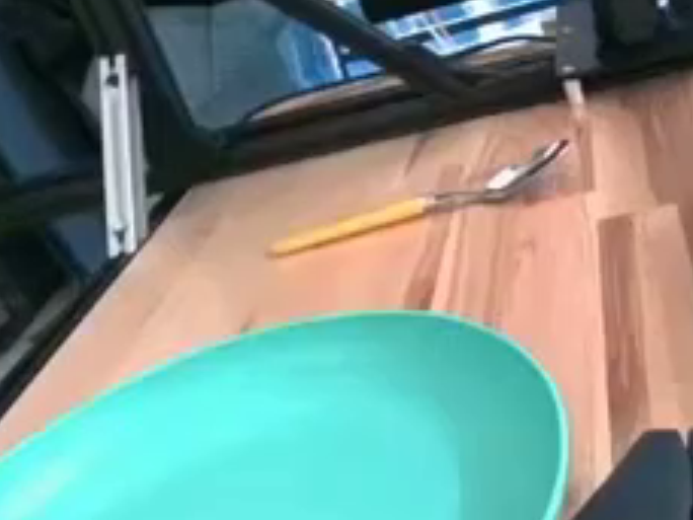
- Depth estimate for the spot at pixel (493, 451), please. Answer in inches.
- 14.3 in.
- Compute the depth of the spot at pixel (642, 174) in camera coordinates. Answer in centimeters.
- 55.9 cm.
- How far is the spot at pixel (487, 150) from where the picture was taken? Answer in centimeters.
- 68.1 cm.
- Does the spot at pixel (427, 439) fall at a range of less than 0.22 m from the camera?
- No.
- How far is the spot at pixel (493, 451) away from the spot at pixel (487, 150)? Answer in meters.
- 0.353 m.
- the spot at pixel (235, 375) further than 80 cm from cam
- No.
